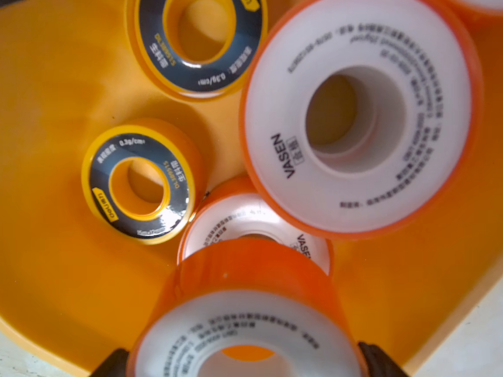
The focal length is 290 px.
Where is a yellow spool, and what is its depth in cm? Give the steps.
Position in the image: (145, 150)
Edges: (93, 142), (193, 210)
Size in pixels = sqrt((193 - 93)**2 + (210 - 142)**2) = 121 px
Physical size ~ 5.3 cm
Distance = focal length * physical size / size in pixels = 290 * 5.3 / 121 = 12.7 cm
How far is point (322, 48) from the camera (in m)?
0.090
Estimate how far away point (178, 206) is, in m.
0.140
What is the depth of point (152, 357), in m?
0.080
